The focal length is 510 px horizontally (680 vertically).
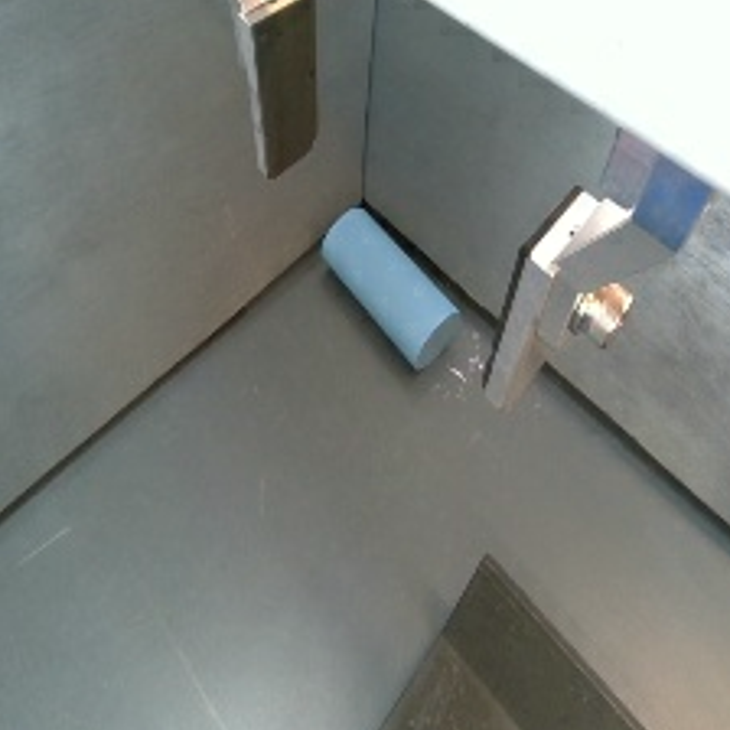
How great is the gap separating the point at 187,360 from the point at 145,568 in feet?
0.355

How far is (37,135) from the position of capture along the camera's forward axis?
28.5cm

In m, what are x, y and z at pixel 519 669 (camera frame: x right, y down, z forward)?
(0.074, 0.109, 0.245)

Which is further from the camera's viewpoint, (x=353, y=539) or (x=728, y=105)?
(x=353, y=539)

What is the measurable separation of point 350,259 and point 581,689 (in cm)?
23.5

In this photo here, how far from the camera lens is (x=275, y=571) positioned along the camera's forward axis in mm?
284

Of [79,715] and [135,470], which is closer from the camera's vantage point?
[79,715]

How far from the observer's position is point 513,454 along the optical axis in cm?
32.1

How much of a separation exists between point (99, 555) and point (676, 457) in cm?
33.7

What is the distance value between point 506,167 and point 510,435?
0.138 metres

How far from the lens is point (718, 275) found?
0.970ft

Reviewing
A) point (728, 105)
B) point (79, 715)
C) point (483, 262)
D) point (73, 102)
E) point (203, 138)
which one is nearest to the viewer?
point (728, 105)

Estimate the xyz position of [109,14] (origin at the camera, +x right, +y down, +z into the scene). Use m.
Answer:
(-0.156, -0.160, 0.301)

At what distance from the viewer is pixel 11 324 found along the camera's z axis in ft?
0.930

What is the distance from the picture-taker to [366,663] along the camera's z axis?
26.5cm

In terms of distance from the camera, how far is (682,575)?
0.289m

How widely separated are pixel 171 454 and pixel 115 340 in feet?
0.210

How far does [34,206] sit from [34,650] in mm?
183

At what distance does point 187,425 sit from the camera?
32.3cm

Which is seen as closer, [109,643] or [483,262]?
[109,643]

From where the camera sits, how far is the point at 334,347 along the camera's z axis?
1.161 ft

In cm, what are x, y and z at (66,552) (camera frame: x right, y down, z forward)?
(-17.0, 8.0, 28.5)

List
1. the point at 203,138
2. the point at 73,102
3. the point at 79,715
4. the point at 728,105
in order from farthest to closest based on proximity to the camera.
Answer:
the point at 203,138 → the point at 73,102 → the point at 79,715 → the point at 728,105
